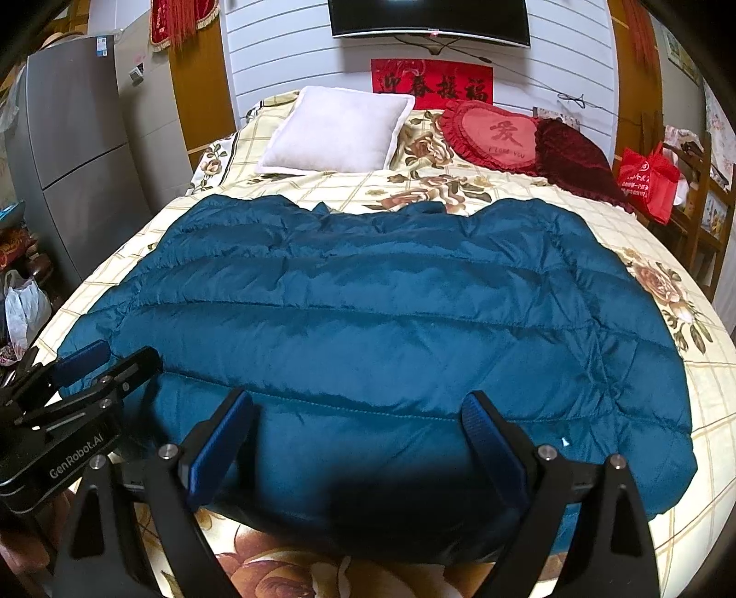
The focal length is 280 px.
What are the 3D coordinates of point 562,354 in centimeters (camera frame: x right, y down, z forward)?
(11.6, 2.2, 12.6)

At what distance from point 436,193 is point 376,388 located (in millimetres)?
485

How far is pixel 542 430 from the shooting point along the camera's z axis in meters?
0.107

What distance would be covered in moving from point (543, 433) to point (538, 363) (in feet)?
0.123

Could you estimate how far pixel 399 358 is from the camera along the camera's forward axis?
0.433 feet

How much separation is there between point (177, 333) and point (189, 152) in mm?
1465

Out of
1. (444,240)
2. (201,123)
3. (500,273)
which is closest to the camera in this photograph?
(500,273)

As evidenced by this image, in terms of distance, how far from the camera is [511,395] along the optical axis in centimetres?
11.8

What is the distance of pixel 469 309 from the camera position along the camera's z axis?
0.148m

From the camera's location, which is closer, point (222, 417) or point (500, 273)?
point (222, 417)

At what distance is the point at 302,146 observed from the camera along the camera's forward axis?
0.703 m

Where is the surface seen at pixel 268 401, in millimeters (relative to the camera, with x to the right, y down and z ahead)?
(-42, 42, 127)

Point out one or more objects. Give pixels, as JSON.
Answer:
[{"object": "dark red cushion", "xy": [580, 161]}, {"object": "red bag", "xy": [649, 180]}, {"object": "grey fridge", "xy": [74, 152]}]

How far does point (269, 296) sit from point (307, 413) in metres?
0.079

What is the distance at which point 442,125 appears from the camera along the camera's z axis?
0.856m

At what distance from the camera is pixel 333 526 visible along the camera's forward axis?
95mm

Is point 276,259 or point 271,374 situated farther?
point 276,259

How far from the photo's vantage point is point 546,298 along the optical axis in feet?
0.487
